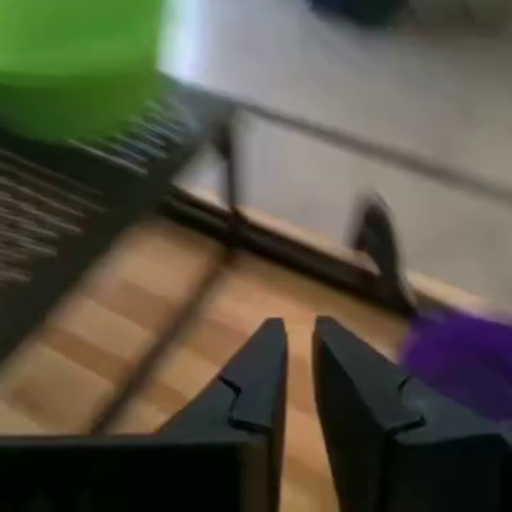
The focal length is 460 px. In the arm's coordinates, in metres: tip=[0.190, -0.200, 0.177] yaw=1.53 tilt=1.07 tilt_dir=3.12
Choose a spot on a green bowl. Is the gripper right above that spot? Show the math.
Green bowl: pixel (30, 70)
Spot straight below the gripper: (295, 426)
Error right in the image ≈ -0.114 m
Error up in the image ≈ 0.141 m
Image right, in the arm's axes = (cos(yaw), sin(yaw)) = (cos(1.53), sin(1.53)) = (0.041, 0.999)
Image up, in the arm's axes = (-sin(yaw), cos(yaw)) = (-0.999, 0.041)
Move = error right · image right + error up · image up = -0.114 · (0.041, 0.999) + 0.141 · (-0.999, 0.041) = (-0.146, -0.108) m
New position = tip + move = (0.190, -0.200) + (-0.146, -0.108) = (0.044, -0.308) m
Length of the move = √((-0.146)² + (-0.108)²) = 0.182 m
Lined up (within 0.02 m)? 0.182 ≥ 0.02, so no
